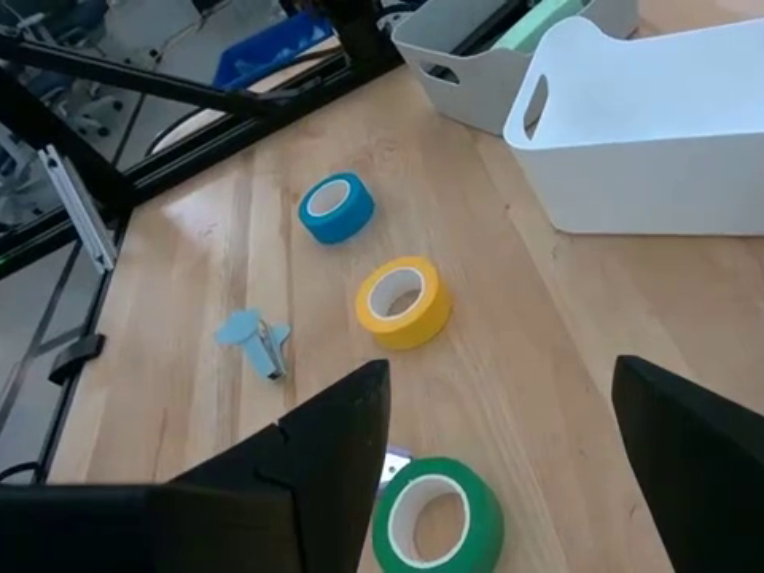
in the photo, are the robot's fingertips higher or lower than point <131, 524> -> Higher
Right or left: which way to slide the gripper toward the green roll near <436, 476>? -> left
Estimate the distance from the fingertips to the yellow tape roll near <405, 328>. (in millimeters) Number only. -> 222
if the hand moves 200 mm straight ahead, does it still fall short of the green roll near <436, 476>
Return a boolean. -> False
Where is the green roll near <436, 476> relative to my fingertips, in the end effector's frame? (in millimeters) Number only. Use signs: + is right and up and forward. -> -18, -122, 112
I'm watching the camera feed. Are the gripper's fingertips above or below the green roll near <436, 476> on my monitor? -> Above
